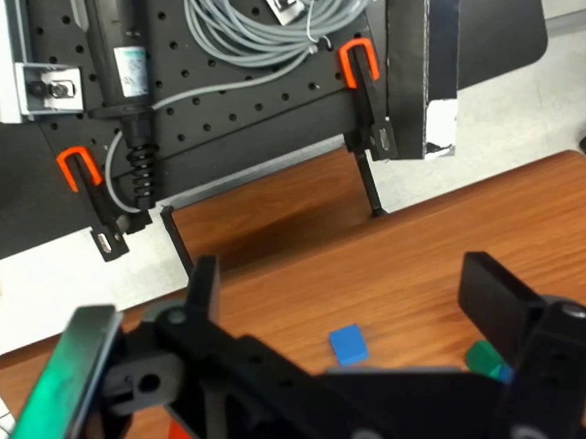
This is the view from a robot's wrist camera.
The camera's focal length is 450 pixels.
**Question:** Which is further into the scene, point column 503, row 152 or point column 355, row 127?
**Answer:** point column 503, row 152

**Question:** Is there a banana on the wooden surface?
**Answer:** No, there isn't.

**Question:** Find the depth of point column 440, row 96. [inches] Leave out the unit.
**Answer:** 16.6

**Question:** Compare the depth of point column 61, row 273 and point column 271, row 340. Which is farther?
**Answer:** point column 61, row 273

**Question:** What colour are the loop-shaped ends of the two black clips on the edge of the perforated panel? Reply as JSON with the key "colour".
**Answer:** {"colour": "orange"}

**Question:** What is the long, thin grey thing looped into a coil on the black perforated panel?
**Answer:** It is a coiled cable.

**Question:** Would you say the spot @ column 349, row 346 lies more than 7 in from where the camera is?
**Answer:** Yes

